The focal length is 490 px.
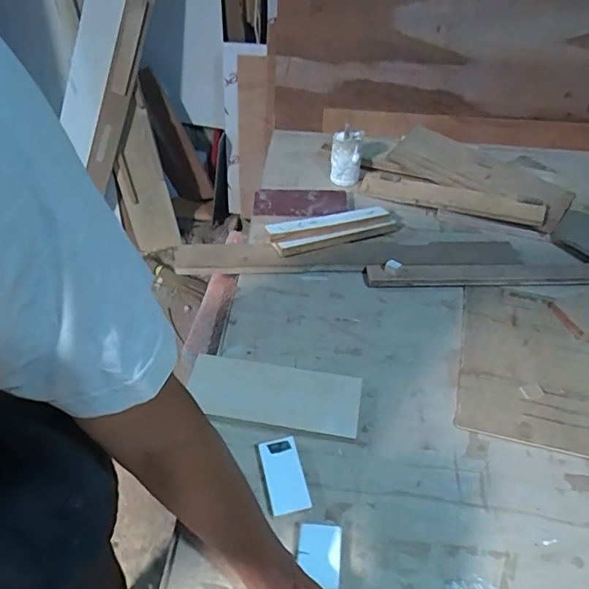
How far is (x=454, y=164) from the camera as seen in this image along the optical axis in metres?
1.009

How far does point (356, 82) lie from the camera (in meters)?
1.455

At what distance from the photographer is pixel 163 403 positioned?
34.9 centimetres

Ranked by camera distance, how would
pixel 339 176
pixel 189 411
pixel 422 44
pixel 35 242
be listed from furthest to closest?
pixel 422 44 > pixel 339 176 > pixel 189 411 > pixel 35 242

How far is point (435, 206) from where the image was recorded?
3.146 feet

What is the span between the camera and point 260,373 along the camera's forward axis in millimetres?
710

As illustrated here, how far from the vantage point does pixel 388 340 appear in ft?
2.538

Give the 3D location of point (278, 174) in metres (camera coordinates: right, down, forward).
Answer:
(-0.039, -0.282, 1.140)

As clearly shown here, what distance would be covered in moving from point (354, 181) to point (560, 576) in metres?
0.742

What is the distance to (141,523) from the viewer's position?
49.38 inches

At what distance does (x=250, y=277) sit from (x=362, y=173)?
1.261ft

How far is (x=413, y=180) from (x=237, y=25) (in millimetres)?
850

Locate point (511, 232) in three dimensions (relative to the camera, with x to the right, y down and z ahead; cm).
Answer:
(41.3, -11.9, 92.7)

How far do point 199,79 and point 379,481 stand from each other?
1451mm

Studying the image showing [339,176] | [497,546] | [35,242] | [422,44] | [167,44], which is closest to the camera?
[35,242]

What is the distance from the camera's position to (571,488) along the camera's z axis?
62.5cm

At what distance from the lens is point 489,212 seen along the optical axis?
3.041 ft

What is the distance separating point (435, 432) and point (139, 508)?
0.928 meters

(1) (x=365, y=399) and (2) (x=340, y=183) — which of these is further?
(2) (x=340, y=183)

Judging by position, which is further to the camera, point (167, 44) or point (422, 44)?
point (167, 44)

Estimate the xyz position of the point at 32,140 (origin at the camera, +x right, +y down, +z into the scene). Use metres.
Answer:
(-0.099, -0.058, 0.184)

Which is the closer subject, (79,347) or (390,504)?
(79,347)

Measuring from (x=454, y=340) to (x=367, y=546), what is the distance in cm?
34.1
